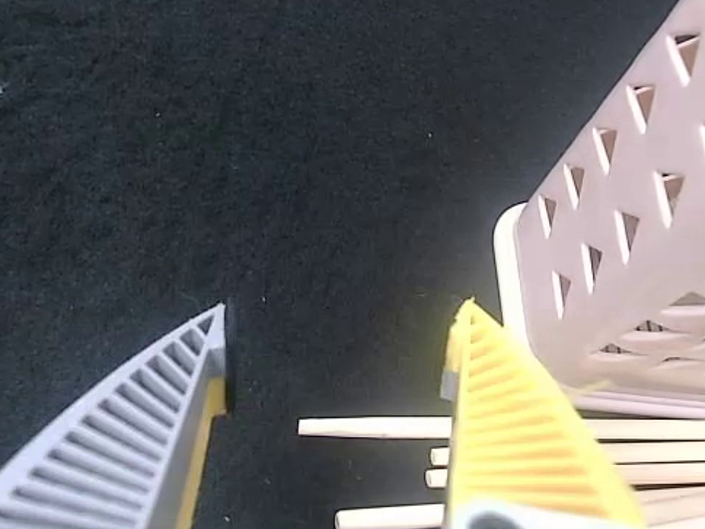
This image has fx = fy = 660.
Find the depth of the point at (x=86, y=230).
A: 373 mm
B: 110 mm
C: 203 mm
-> C
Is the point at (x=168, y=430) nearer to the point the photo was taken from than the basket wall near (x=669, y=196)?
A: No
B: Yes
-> B
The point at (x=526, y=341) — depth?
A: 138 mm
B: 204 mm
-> B
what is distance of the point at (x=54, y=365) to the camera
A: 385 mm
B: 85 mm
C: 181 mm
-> C
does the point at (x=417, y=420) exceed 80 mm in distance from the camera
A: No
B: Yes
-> B
